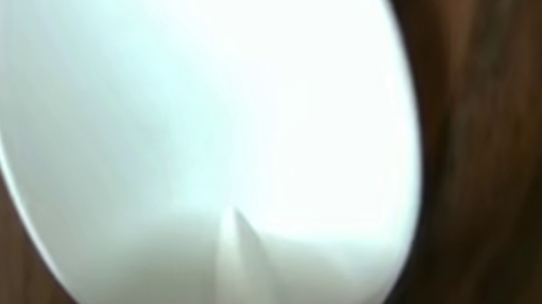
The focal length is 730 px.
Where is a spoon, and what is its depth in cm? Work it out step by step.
Pixel: (192, 65)
Opposite edges: (23, 217), (416, 124)
Size in the image = sqrt((416 - 23)^2 + (217 - 124)^2) = 404 px
Real size: about 4.2 cm
Distance from the camera = focal length * real size / size in the image = 730 * 4.2 / 404 = 7.6 cm
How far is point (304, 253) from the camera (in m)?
0.079
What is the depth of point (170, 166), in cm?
7.6
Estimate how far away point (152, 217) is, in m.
0.078
